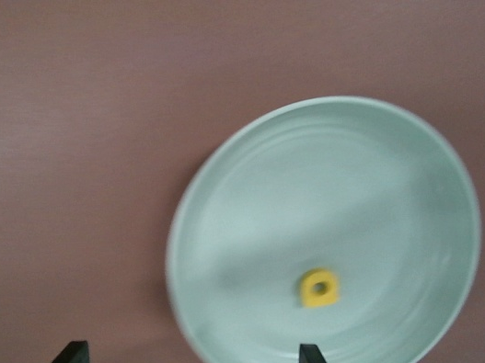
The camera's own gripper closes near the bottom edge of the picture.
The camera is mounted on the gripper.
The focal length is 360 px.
Estimate how far the green plate at (339, 183) sits to the left or right of the gripper tips. Roughly is fine. Spell it out.
right: eighty-nine millimetres
Would the gripper still be short of the green plate at (339, 183) after advancing 40 millimetres in the direction it points?
yes
Up or down from the gripper's aim in the wrist cam: how far to the green plate at (339, 183)? Roughly is fine. Spell it out.
up: seventy-seven millimetres
